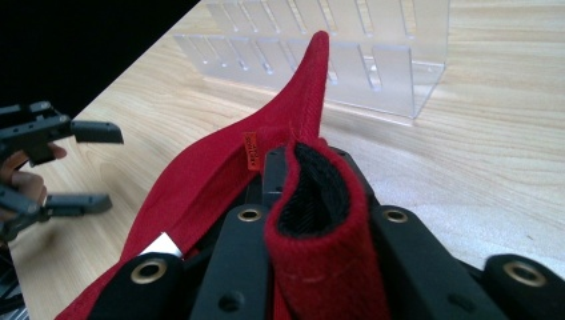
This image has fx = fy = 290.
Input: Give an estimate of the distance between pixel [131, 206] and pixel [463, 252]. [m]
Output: Approximately 0.300 m
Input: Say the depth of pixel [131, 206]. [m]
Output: Approximately 0.307 m
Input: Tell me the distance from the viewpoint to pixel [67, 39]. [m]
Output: Approximately 0.593 m
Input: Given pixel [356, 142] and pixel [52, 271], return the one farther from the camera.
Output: Pixel [52, 271]
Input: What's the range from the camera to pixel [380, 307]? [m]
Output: Approximately 0.063 m
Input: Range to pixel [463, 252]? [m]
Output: Approximately 0.166 m
